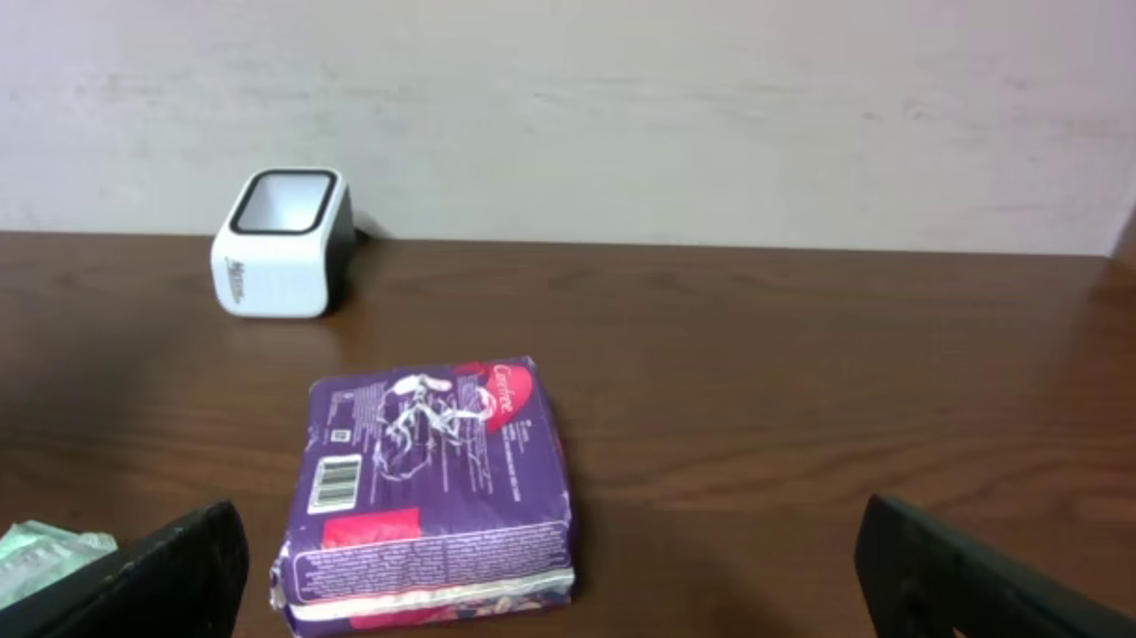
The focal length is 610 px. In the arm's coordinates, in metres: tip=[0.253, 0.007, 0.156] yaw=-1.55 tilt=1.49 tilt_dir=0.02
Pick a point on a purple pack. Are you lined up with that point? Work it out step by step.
Purple pack: pixel (429, 524)
Spot straight below the gripper: below the image
Gap right in the image: about -0.044 m
Gap up in the image: about 0.096 m
Image right, in the arm's axes = (cos(yaw), sin(yaw)) = (cos(-1.55), sin(-1.55)) = (0.021, -1.000)
Image up, in the arm's axes = (-sin(yaw), cos(yaw)) = (1.000, 0.021)
Move = gap right * image right + gap up * image up = -0.044 * (0.021, -1.000) + 0.096 * (1.000, 0.021) = (0.095, 0.046) m
Goal = tip + move = (0.253, 0.007) + (0.095, 0.046) = (0.348, 0.053) m
Length of the move = sqrt(0.095^2 + 0.046^2) = 0.106 m
Lined up (within 0.02 m)? 0.106 >= 0.02, so no
